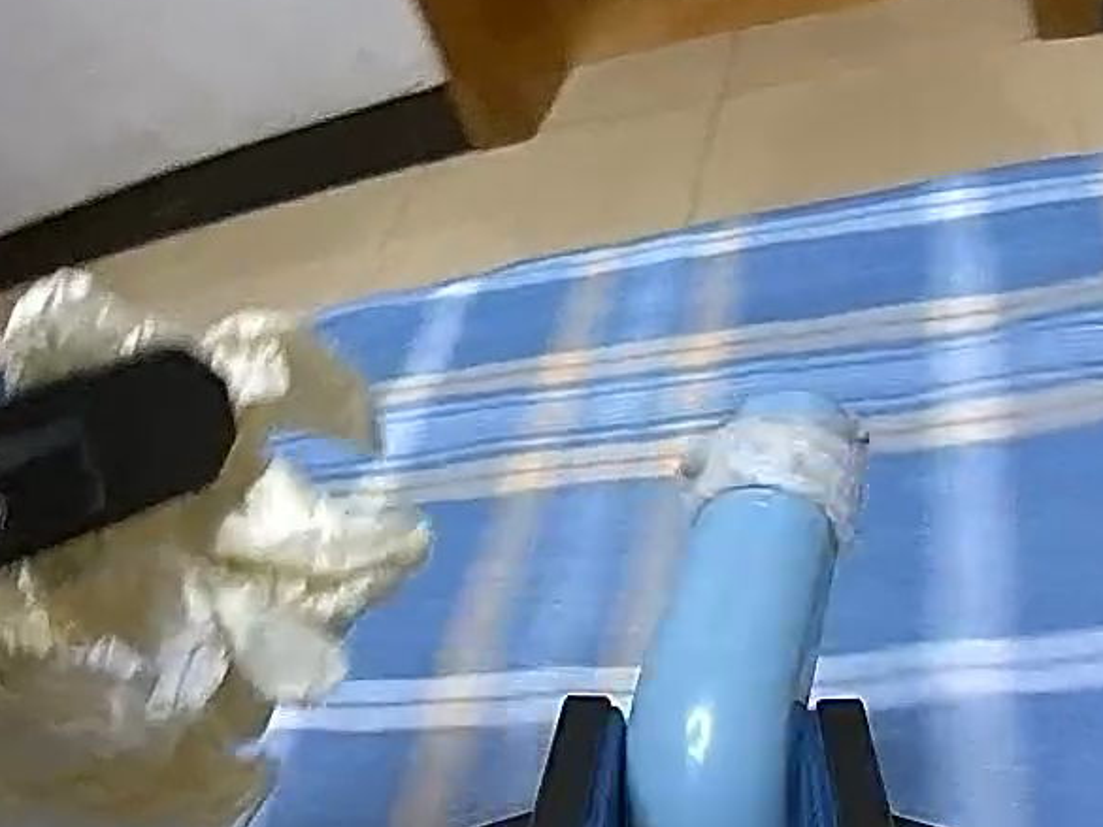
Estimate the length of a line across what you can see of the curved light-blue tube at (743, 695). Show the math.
Real size ≈ 1.7 cm
Edges: (636, 683), (806, 703)
Size in the image = √((806 − 636)² + (703 − 683)²) = 171 px
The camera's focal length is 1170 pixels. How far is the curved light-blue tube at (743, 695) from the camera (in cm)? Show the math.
Depth = focal length × real size ÷ size in the image = 1170 × 1.7 ÷ 171 = 11.6 cm
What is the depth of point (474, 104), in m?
1.77
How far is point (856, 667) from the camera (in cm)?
21.0
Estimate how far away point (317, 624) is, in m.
0.15
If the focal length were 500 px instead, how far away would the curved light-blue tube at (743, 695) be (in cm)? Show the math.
Depth = focal length × real size ÷ size in the image = 500 × 1.7 ÷ 171 = 5.0 cm
